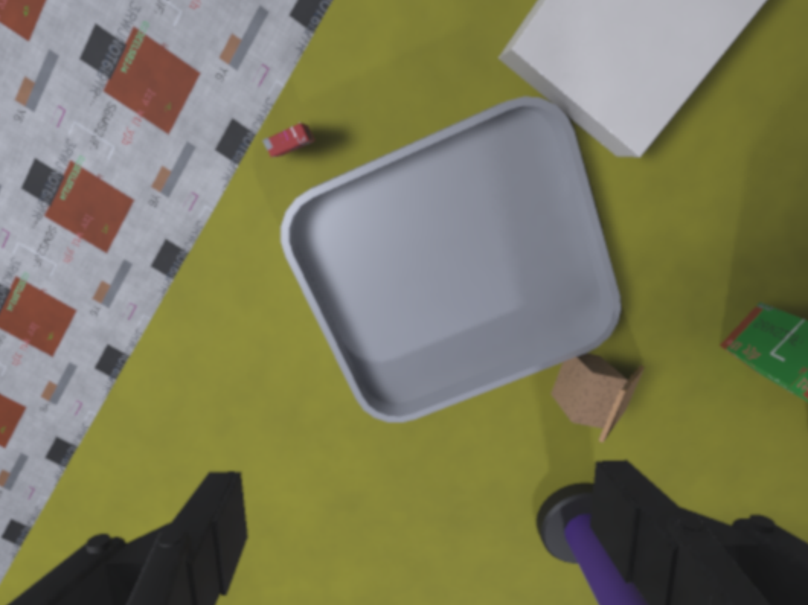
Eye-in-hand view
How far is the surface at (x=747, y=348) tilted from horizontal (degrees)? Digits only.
90
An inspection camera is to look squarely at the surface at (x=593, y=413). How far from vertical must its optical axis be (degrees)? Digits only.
0
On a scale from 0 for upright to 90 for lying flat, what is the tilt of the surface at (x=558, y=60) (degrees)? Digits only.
90
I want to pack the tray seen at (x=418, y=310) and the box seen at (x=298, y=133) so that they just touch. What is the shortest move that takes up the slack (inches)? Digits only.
1.3
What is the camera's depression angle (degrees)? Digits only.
73
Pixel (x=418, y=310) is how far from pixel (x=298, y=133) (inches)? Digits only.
7.1
